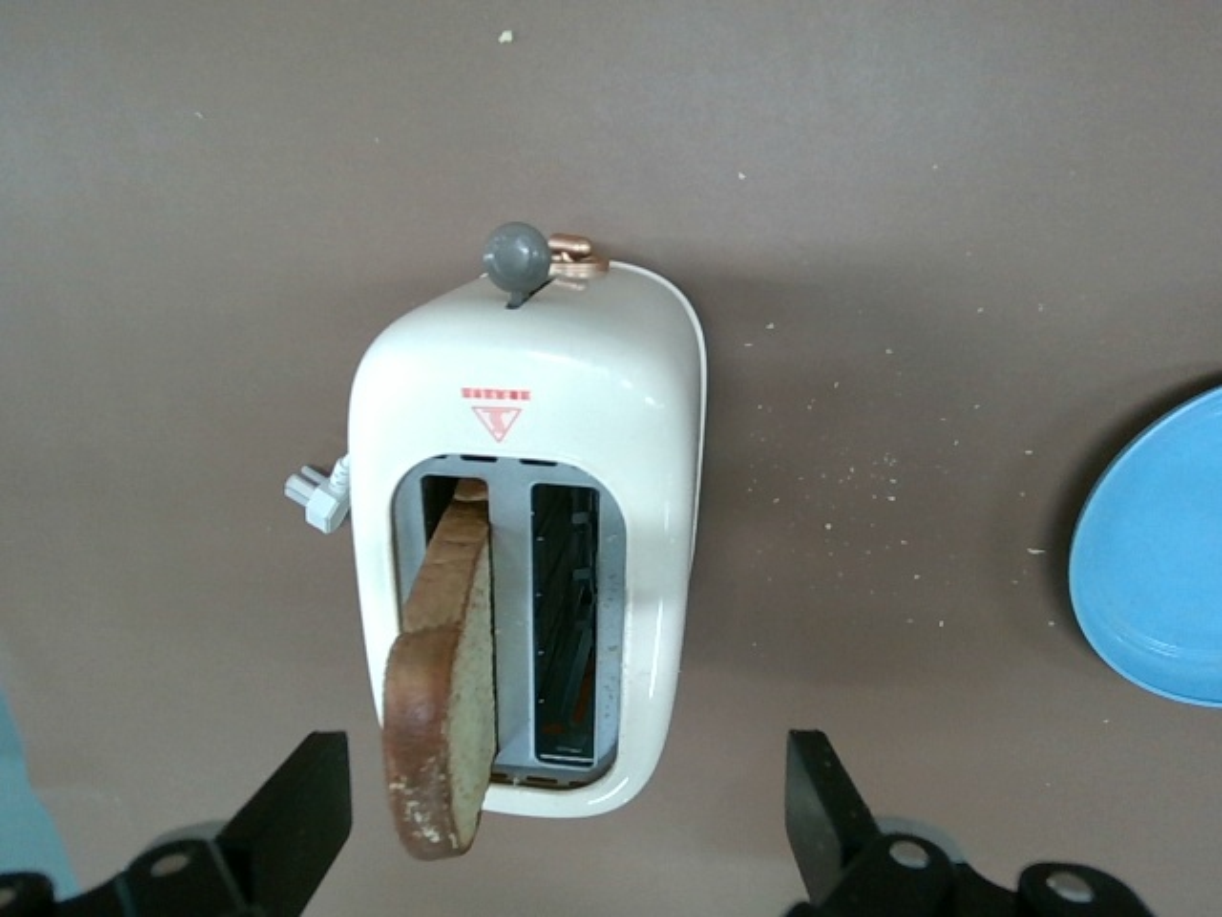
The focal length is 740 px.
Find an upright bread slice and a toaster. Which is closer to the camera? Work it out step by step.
Upright bread slice: at (443, 707), depth ≈ 22.2 cm
Toaster: at (650, 459), depth ≈ 25.6 cm
Depths: 22.2 < 25.6
Closer to the camera: upright bread slice
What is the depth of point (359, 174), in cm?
38.9
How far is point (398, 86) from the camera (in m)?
0.372
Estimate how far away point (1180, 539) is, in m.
0.400
